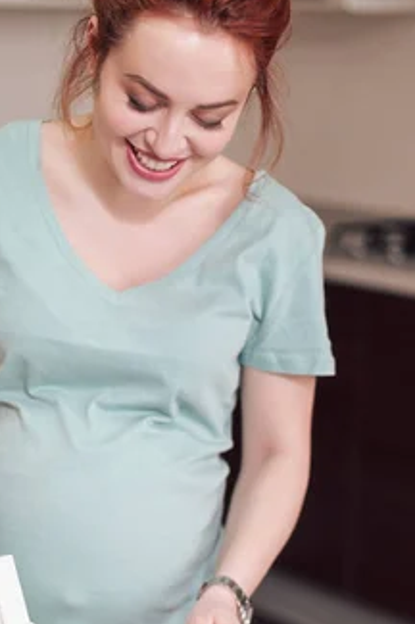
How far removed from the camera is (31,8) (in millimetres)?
4516

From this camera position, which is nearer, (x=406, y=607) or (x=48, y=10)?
(x=406, y=607)

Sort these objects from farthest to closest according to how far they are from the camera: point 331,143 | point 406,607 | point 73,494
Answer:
point 331,143 → point 406,607 → point 73,494

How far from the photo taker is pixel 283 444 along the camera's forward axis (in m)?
1.69

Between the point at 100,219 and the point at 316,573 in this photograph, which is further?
the point at 316,573

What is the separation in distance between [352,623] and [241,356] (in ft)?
7.83

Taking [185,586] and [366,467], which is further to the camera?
[366,467]

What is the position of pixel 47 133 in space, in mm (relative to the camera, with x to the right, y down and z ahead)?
(-176, -196, 1747)

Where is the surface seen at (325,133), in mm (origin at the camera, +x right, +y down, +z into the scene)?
(334, -506, 4562)

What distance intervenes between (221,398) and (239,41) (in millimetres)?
402

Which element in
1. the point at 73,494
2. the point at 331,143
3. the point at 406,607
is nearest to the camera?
the point at 73,494

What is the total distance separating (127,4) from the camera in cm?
150

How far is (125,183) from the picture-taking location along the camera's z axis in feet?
5.09

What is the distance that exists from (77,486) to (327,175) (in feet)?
9.99

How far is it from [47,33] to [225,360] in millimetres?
3041

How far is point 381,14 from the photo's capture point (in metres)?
4.35

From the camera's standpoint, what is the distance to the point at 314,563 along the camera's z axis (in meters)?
4.00

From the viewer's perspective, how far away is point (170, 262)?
170 centimetres

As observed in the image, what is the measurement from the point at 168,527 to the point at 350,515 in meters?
2.29

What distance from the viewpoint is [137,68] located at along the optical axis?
150 centimetres

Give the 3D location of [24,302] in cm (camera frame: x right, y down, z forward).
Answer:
(-19, -1, 165)

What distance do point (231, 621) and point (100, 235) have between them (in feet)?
1.47

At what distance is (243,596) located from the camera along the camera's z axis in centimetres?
155
